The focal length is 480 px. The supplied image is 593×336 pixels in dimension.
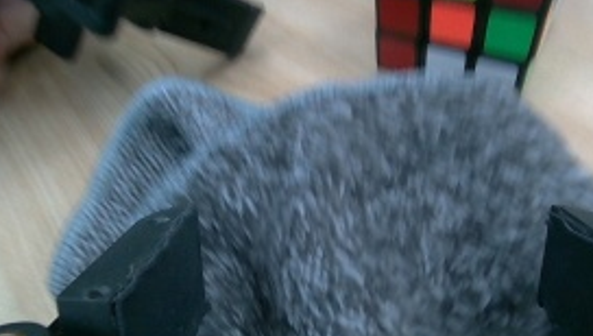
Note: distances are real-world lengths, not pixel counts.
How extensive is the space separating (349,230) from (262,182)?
3.2cm

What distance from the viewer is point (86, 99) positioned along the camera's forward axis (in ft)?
0.672

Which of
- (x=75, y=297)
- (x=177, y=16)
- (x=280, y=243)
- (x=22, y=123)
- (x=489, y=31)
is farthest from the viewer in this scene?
(x=22, y=123)

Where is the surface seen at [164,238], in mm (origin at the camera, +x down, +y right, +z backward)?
(12, -22, -82)

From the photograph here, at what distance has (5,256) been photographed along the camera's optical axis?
162mm

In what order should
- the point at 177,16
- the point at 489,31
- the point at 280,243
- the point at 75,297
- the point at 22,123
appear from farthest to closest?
1. the point at 22,123
2. the point at 177,16
3. the point at 489,31
4. the point at 280,243
5. the point at 75,297

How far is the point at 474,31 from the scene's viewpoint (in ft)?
0.513

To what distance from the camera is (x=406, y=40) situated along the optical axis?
0.565 ft

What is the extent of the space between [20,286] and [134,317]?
107mm

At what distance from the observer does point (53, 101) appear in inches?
8.18

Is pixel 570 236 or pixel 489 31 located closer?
pixel 570 236

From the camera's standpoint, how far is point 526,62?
0.155 m

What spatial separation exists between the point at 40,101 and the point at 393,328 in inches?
7.15

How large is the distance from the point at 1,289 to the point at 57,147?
5.8cm

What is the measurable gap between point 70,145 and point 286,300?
0.415ft

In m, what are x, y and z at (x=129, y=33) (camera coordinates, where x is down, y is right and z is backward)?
(-0.061, -0.076, -0.229)

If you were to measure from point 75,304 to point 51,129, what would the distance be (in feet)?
0.498

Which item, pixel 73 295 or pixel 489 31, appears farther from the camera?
pixel 489 31

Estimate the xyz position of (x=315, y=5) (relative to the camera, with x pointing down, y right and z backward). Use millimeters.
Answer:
(-72, 9, -216)

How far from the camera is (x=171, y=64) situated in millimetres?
210

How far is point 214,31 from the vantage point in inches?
7.43

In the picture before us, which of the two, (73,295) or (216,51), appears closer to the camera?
(73,295)

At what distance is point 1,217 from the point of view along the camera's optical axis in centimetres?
17.3
